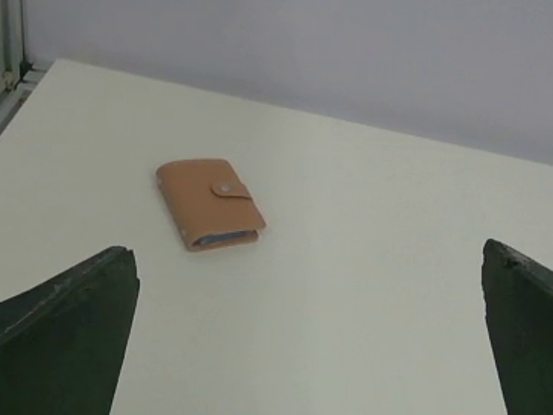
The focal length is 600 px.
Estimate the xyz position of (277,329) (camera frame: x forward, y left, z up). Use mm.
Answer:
(503, -1, -101)

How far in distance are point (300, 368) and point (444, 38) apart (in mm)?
445

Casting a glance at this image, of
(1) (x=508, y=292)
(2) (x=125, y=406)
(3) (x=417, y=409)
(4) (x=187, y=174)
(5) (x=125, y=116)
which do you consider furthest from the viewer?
(5) (x=125, y=116)

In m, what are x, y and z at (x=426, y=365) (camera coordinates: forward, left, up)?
(0.507, -0.128, -0.135)

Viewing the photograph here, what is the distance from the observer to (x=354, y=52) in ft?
2.38

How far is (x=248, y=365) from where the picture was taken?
471 mm

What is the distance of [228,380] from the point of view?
0.46 m

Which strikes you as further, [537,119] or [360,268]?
[537,119]

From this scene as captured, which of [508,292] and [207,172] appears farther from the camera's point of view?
[207,172]

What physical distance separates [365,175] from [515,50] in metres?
0.25

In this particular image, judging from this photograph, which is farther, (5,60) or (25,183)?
(5,60)

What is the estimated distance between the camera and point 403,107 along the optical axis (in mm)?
775

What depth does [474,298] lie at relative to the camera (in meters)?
0.58

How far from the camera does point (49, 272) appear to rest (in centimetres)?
49.8

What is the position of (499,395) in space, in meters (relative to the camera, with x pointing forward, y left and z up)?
(0.499, -0.189, -0.159)

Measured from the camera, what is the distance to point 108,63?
0.75 meters

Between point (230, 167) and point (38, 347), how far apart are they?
0.52 m

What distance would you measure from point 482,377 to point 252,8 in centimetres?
47.1

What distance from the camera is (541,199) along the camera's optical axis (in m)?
0.73

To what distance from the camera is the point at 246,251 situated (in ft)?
1.85

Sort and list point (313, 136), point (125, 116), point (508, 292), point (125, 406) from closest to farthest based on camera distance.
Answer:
point (508, 292) < point (125, 406) < point (125, 116) < point (313, 136)

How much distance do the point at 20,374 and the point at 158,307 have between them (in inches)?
16.15
